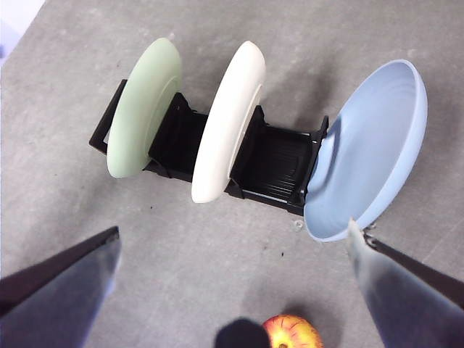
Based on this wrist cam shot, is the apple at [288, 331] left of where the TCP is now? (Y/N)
N
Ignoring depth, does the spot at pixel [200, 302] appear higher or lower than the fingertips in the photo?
lower
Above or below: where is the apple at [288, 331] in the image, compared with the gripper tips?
below
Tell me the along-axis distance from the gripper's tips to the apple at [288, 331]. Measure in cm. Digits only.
13.5
